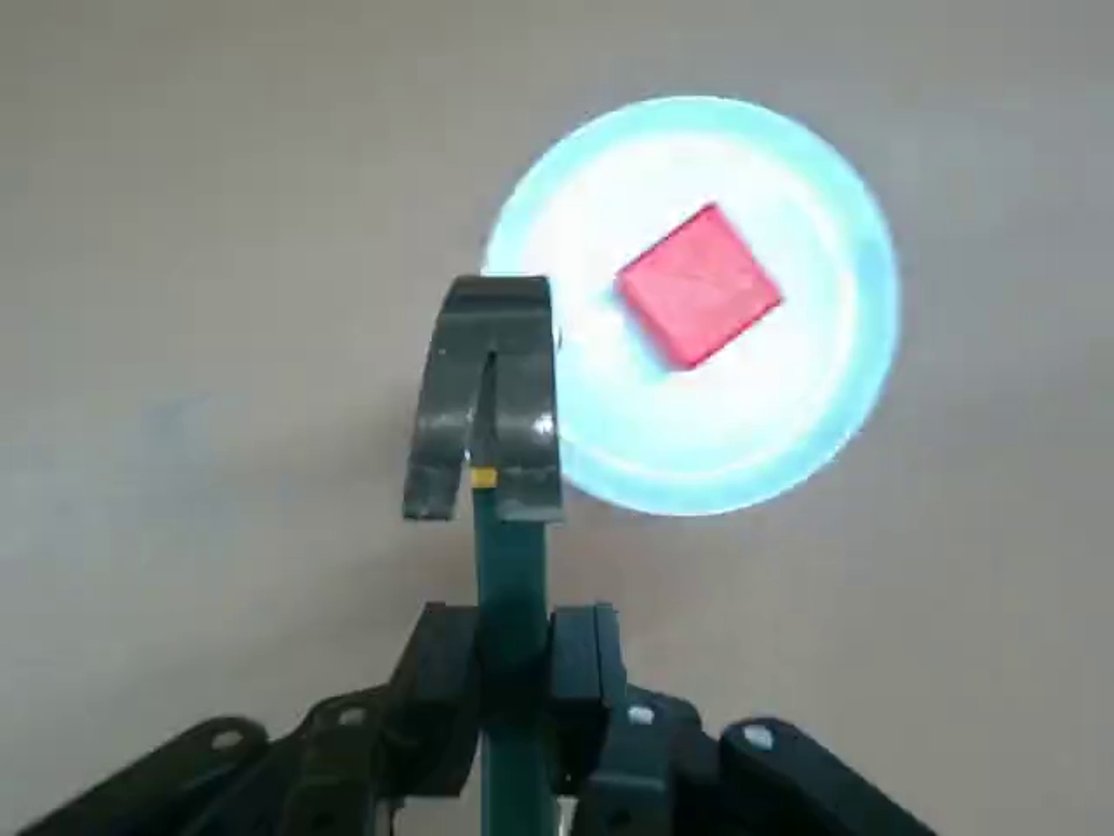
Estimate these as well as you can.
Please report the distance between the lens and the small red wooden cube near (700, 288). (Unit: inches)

10.5 inches

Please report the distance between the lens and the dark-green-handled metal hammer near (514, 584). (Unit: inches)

4.7 inches

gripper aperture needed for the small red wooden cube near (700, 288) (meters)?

0.051 meters

